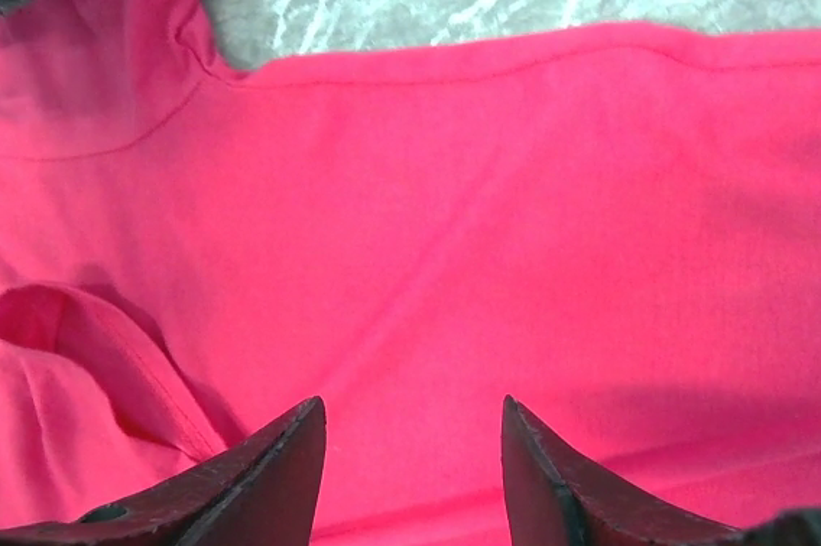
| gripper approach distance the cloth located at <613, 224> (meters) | 0.079 |
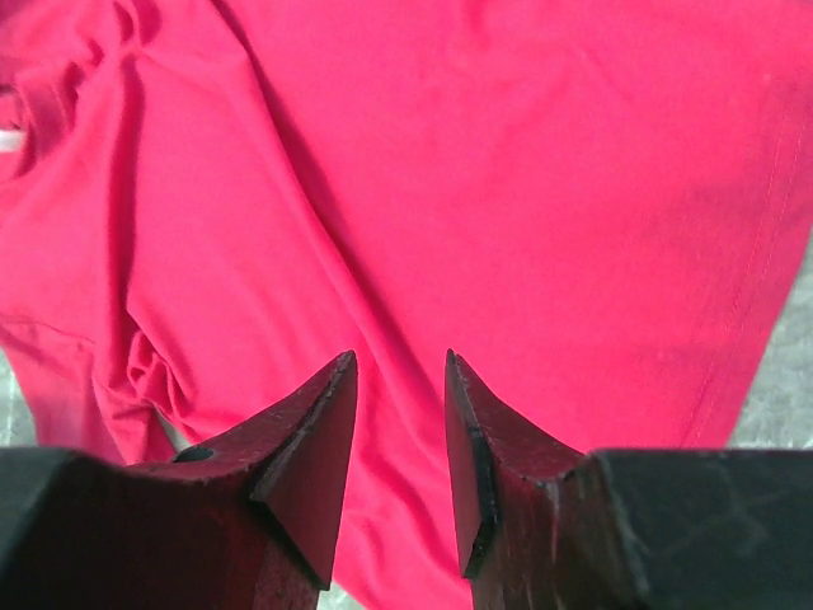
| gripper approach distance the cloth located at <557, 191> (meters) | 0.114 |
